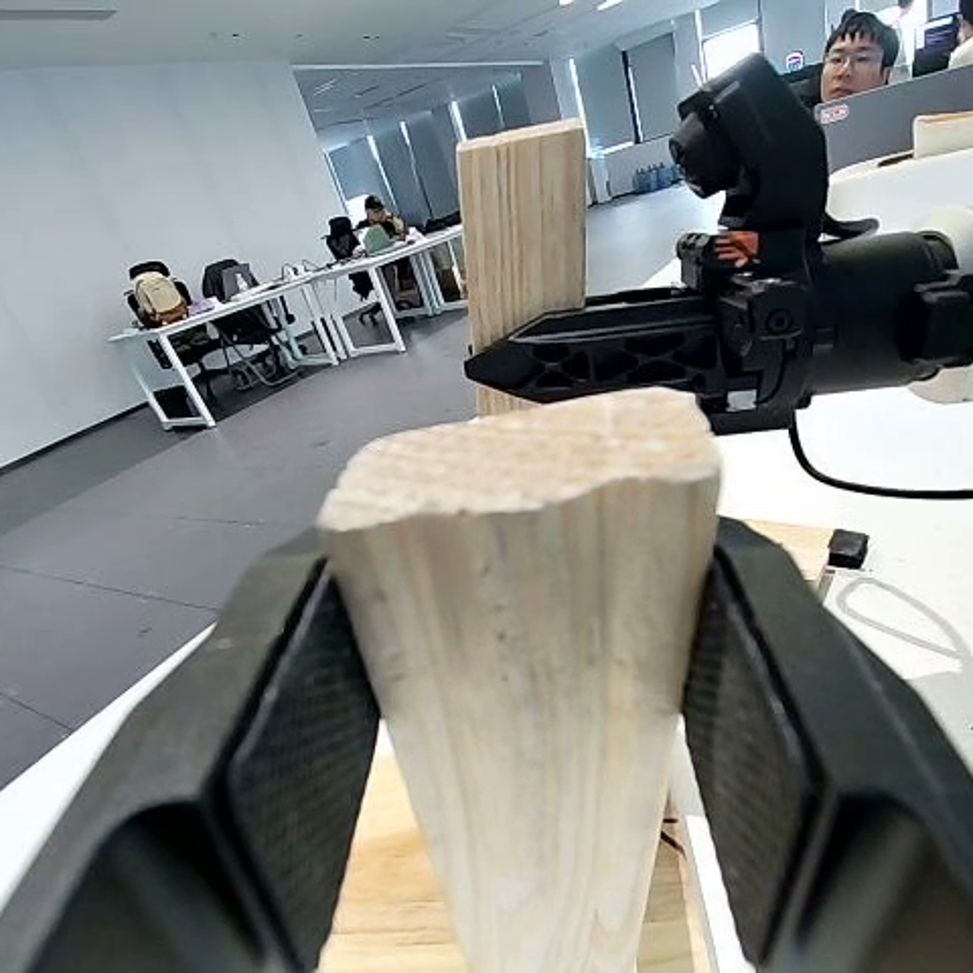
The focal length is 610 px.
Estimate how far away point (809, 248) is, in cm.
18.5
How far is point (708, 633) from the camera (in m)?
0.073
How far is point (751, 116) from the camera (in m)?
0.170
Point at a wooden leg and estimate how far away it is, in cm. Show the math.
Location: (526, 173)
Edges: (467, 240), (585, 231)
Size in pixels = sqrt((585 - 467)**2 + (240 - 231)**2) = 118 px
True size ~ 3.5 cm
Depth = focal length * true size / size in pixels = 610 * 3.5 / 118 = 18.1 cm
